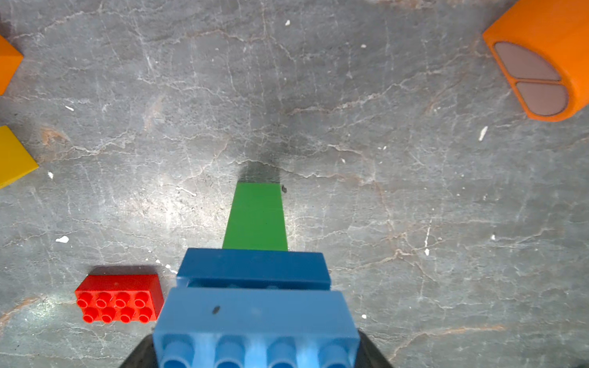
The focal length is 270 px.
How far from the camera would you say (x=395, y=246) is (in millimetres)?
224

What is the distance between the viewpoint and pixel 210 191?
0.624 ft

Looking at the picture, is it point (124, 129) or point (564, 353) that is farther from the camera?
point (564, 353)

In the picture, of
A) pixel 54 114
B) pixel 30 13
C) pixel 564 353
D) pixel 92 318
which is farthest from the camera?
pixel 564 353

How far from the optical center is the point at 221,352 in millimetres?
75

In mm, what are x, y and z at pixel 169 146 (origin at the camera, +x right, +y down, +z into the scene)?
(-88, -24, 175)

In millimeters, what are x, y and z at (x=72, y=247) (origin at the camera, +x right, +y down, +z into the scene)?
(-185, 50, 194)

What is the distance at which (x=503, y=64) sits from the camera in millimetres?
179

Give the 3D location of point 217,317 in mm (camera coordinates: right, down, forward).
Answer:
(-25, 40, 81)

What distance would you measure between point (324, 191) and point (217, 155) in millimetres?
81

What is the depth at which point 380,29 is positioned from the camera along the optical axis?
0.166 meters

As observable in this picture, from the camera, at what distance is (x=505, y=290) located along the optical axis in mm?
251

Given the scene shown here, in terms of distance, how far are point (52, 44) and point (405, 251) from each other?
0.280 meters

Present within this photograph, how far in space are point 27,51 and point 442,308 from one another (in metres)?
0.361

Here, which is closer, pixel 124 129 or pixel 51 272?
pixel 124 129

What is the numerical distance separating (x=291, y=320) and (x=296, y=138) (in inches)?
4.79

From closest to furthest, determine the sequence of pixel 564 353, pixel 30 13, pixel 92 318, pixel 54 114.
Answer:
pixel 30 13, pixel 54 114, pixel 92 318, pixel 564 353

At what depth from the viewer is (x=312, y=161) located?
19.0cm

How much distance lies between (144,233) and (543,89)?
0.269 meters

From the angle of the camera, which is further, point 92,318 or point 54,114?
point 92,318

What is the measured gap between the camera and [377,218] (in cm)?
21.3

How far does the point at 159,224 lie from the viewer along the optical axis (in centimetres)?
19.5

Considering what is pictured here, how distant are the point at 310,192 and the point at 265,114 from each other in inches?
2.44
